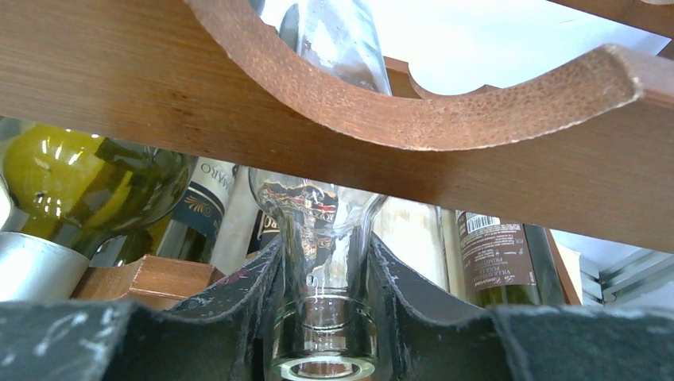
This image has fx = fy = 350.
In the pointing direction, the distance still to close between the jaws and the brown label at (494, 246) is 6.8 centimetres.
Right now, the bottle at (94, 186) is 9.2 centimetres from the gripper tips.
For alignment with the brown label at (494, 246), the direction of travel is right.
